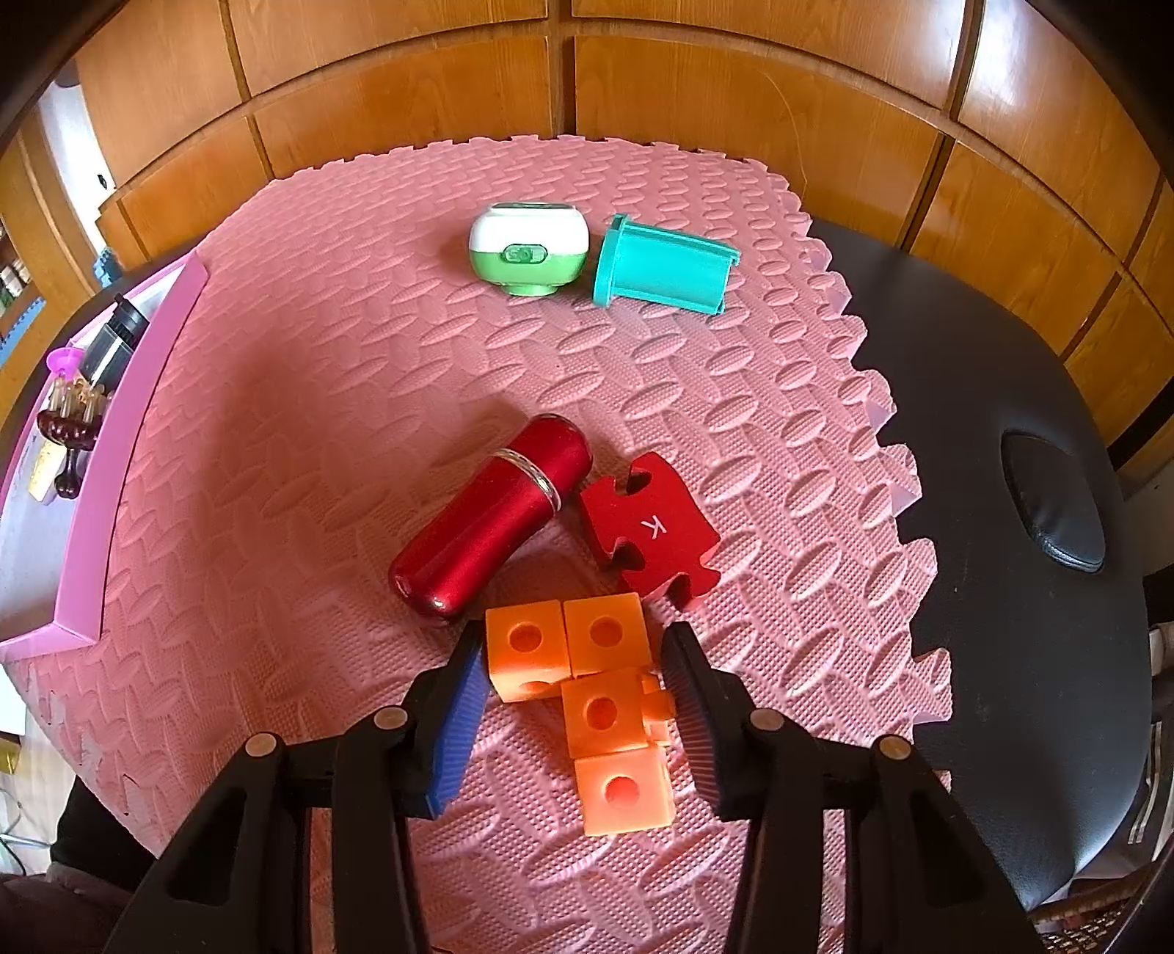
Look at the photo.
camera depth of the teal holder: 16.7cm
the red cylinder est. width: 2.3cm
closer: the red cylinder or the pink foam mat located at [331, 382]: the red cylinder
